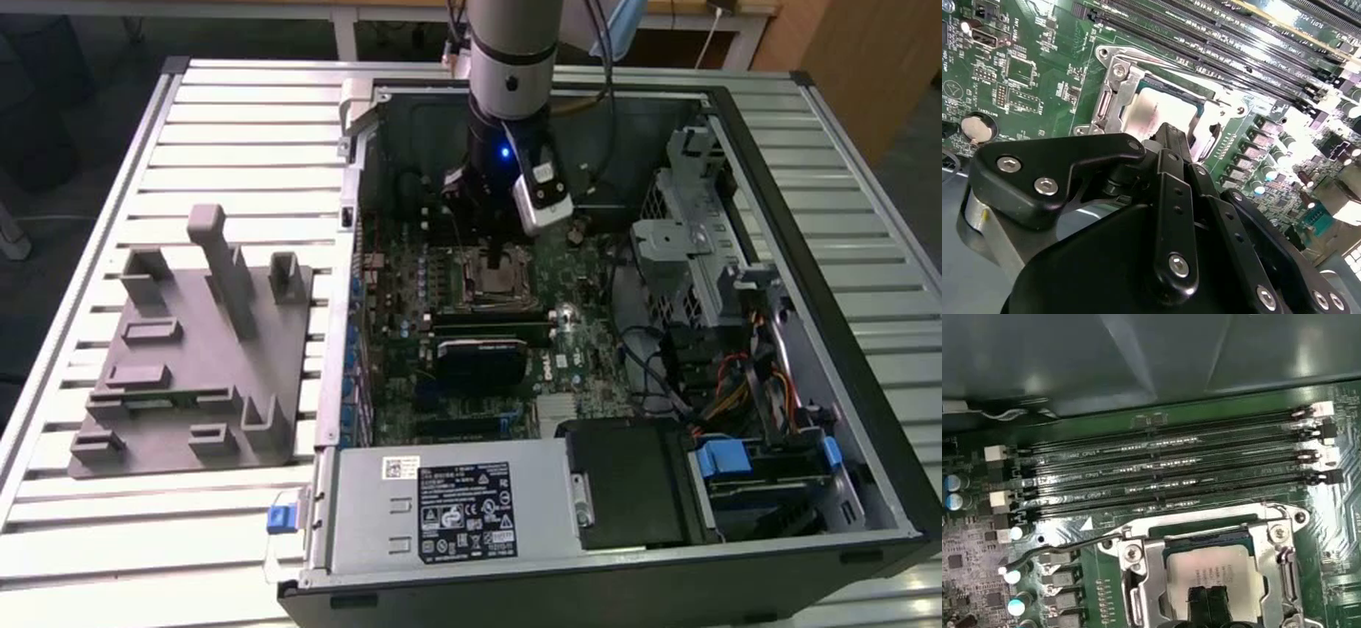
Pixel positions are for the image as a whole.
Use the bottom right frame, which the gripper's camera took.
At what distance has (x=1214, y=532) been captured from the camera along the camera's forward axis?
0.592 ft

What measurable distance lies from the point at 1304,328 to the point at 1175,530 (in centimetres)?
11.5

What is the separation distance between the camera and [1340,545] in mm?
180

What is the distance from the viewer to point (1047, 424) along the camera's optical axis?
19.0 centimetres

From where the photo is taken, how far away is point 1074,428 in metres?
0.188

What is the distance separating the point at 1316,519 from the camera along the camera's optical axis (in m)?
0.181

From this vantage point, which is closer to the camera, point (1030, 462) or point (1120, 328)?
point (1120, 328)

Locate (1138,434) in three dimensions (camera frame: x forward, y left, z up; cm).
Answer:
(18.5, 0.6, 1.8)

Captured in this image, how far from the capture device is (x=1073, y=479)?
18.8 centimetres

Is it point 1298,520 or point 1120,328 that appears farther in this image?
point 1298,520

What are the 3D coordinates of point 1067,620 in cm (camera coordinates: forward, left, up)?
(18.5, 3.9, -7.1)

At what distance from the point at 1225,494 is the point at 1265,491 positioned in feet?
0.064

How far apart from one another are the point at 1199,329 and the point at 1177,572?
4.76 inches

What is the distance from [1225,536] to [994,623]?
121 mm

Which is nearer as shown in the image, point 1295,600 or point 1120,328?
point 1120,328

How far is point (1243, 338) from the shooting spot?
0.324 feet

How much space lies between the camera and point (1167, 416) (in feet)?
0.603
